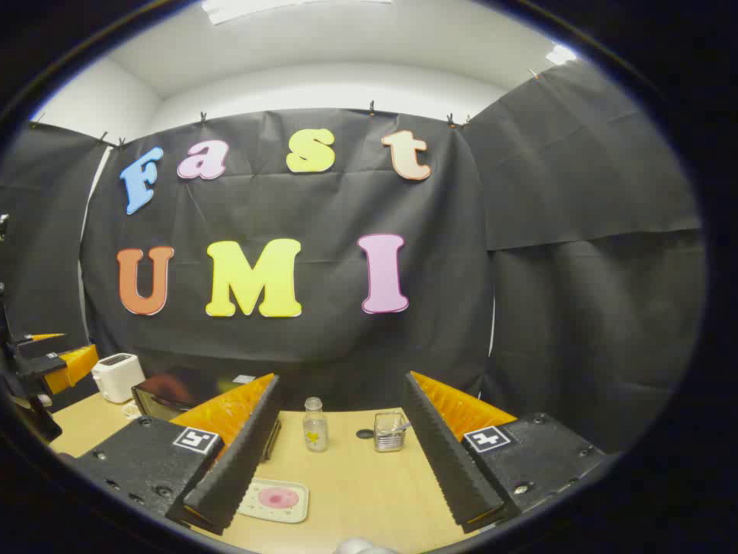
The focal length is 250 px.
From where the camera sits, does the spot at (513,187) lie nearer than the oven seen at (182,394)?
no
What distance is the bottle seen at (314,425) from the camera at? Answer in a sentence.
The distance between the lens and the bottle seen at (314,425) is 18.6 inches.
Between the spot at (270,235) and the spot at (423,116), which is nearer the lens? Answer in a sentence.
Weighing the spot at (423,116) against the spot at (270,235) for camera distance, the nearer is the spot at (270,235).
